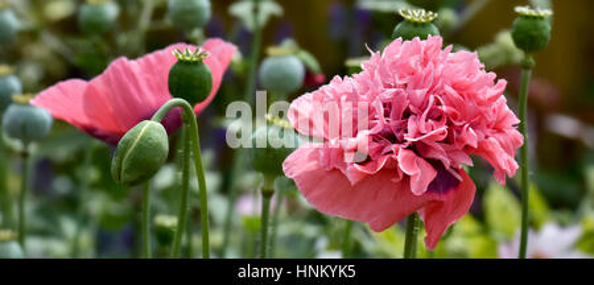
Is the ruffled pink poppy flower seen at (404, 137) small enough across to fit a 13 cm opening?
yep
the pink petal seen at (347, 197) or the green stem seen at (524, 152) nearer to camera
Out of the pink petal seen at (347, 197) and the green stem seen at (524, 152), closest to the camera is the pink petal.
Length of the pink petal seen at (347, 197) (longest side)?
The longest side of the pink petal seen at (347, 197) is approximately 5.8 cm.
